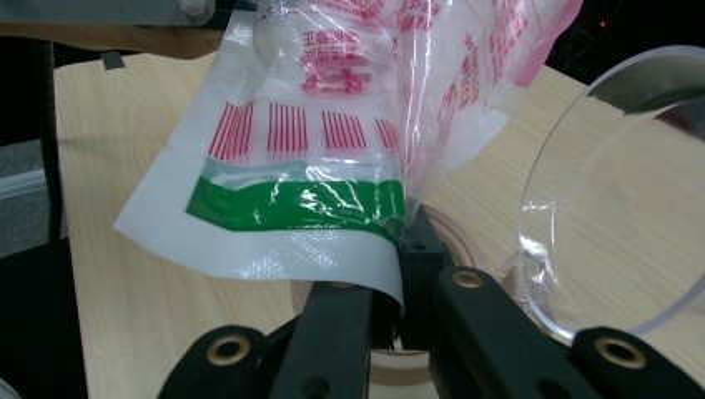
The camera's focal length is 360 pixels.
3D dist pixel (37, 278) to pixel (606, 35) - 210 centimetres.
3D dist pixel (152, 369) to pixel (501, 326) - 20 centimetres.
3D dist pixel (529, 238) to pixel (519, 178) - 22 centimetres.
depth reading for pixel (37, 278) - 31 centimetres.
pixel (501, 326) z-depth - 6 centimetres.
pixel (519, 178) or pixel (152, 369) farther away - Pixel (519, 178).
